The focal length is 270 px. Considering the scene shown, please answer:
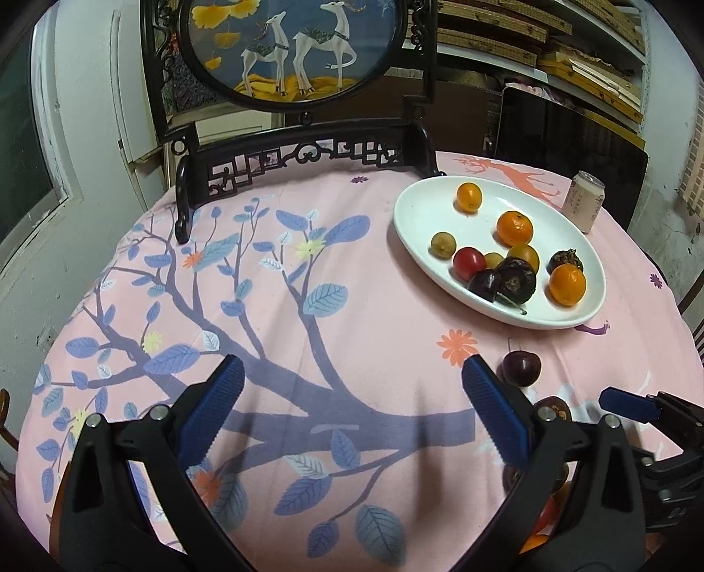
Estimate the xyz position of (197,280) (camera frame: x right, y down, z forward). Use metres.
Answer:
(-0.155, 0.002, 0.242)

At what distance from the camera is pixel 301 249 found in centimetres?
26.9

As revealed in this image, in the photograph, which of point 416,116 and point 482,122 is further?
point 482,122

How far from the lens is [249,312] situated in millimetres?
213

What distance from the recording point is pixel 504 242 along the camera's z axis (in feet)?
0.915

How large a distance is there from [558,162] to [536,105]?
276mm

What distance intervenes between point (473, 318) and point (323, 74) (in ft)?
1.125

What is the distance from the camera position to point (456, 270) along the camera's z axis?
0.745ft

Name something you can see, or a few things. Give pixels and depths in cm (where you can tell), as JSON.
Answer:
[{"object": "pink floral cloth", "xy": [308, 343], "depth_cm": 19.2}, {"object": "framed deer screen", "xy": [290, 48]}, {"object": "loose cherry", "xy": [521, 369], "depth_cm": 15.1}]

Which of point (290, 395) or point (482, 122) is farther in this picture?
point (482, 122)

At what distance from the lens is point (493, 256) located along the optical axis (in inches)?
8.77

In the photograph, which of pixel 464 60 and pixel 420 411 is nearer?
pixel 420 411

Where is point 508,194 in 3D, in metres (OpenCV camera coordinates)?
(0.225, -0.121, 0.328)

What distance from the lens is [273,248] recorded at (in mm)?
269

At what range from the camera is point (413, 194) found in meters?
0.303

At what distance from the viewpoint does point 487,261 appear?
0.732 ft

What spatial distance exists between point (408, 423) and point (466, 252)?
14.8 cm

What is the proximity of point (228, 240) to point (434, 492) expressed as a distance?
12.05 inches
